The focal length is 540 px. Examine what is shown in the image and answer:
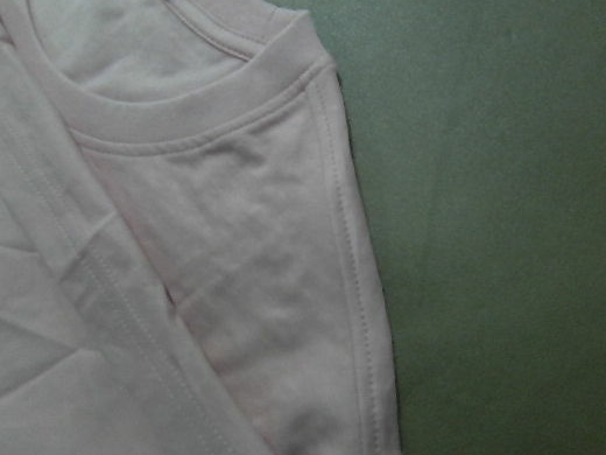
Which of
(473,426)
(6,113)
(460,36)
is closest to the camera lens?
(473,426)

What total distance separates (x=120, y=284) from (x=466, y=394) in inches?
4.50

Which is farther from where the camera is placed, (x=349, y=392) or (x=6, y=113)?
(x=6, y=113)

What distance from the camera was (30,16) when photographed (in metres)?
0.218

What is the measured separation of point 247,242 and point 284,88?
0.177 ft

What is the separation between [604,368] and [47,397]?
0.571ft

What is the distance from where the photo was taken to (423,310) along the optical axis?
161mm

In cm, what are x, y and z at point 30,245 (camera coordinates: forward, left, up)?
(19.6, 9.9, -0.7)

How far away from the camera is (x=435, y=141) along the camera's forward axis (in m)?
0.170

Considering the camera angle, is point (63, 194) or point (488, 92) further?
point (63, 194)

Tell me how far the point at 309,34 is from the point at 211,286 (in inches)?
3.61

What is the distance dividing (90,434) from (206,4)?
0.156 m

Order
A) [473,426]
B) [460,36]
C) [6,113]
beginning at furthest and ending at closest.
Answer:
1. [6,113]
2. [460,36]
3. [473,426]

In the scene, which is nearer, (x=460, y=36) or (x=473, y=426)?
(x=473, y=426)

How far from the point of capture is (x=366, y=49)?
7.15 inches

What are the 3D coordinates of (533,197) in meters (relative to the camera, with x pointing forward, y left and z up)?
(0.160, -0.068, 0.009)

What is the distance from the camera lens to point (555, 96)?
0.164 metres

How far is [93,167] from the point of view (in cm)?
19.7

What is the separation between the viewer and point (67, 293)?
187 mm

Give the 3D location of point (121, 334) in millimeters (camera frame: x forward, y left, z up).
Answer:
(178, 60, -35)

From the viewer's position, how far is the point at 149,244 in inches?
7.31

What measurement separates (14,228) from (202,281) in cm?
7.8

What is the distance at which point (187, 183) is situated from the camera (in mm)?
187
